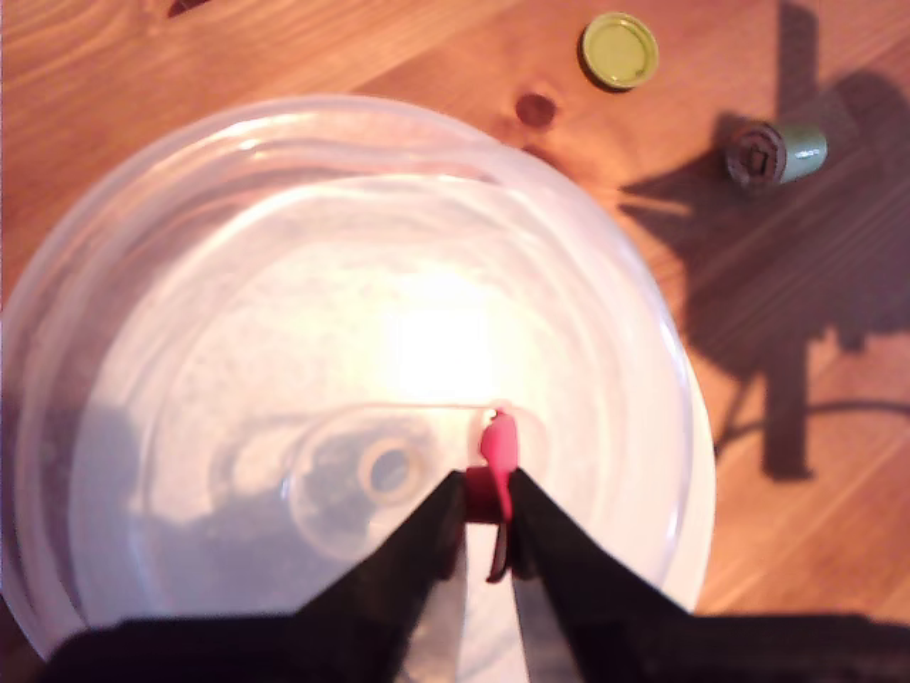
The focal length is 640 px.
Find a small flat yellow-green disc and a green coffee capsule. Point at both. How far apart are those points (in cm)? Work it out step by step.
Small flat yellow-green disc: at (619, 49), depth ~ 25.1 cm
Green coffee capsule: at (775, 151), depth ~ 24.2 cm
Difference in the image plane ~ 7.1 cm
Depth difference = 25.1 - 24.2 = 0.9 cm
Total distance = sqrt(difference in the image plane**2 + depth difference**2) = sqrt(7.1**2 + 0.9**2) = 7.2 cm
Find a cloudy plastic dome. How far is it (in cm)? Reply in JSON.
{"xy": [357, 357], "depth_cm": 19.2}
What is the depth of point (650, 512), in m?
0.21
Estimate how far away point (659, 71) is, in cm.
25.9
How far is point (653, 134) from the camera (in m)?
0.26
